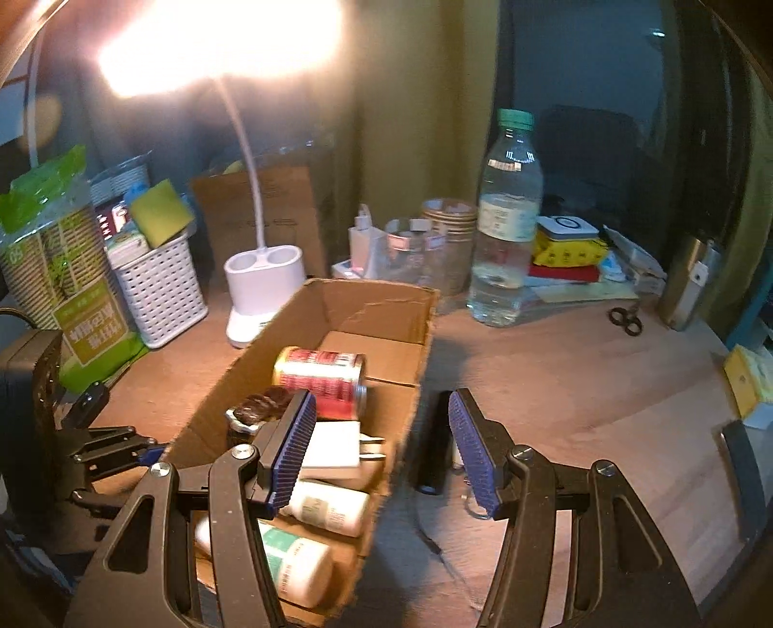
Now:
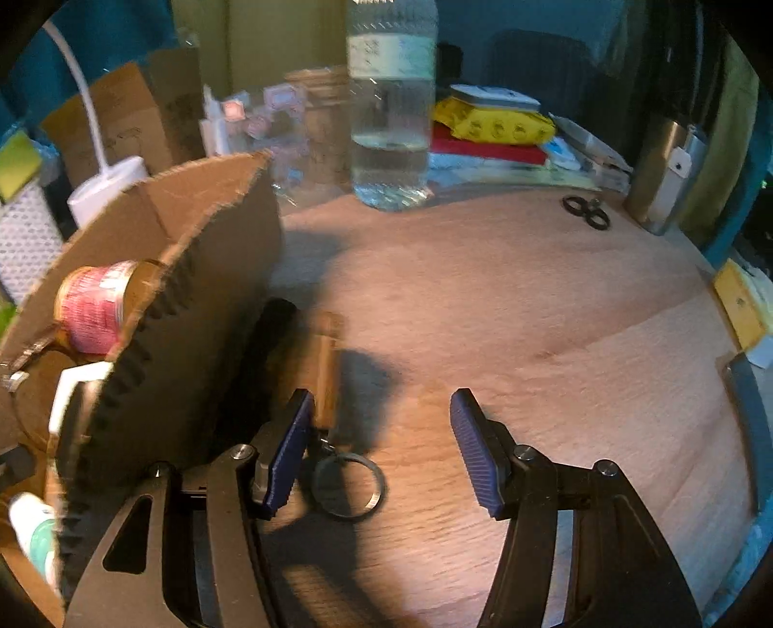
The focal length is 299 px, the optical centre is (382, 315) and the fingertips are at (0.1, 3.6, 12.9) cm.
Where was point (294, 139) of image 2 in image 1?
[427, 261]
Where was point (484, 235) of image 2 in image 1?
[554, 347]
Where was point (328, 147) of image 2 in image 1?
[449, 271]
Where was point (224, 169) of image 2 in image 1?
[399, 292]
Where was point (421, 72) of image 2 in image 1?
[529, 236]
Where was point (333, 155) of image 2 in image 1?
[452, 277]
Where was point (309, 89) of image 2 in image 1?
[447, 229]
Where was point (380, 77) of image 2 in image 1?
[505, 239]
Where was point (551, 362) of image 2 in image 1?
[590, 432]
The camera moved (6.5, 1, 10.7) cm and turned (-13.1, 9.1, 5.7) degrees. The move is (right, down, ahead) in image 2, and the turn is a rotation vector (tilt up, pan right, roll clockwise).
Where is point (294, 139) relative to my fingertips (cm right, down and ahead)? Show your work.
Same point in image 1: (427, 261)
Lens distortion: too large to triangulate
Depth ≈ 18.5 cm
Right of the camera ≈ -6.5 cm
Down from the camera ≈ -13.0 cm
Offset = (right, down, depth) - fingertips = (-6.5, -13.0, 18.5) - (0.1, 3.6, 12.9) = (-6.6, -16.6, 5.6) cm
Between the fingers? no
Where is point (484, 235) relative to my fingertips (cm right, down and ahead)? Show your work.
Same point in image 1: (554, 347)
Lens distortion: too large to triangulate
Depth ≈ 21.2 cm
Right of the camera ≈ 7.8 cm
Down from the camera ≈ -6.1 cm
Offset = (right, down, depth) - fingertips = (7.8, -6.1, 21.2) - (0.1, 3.6, 12.9) = (7.7, -9.7, 8.3) cm
Between the fingers? no
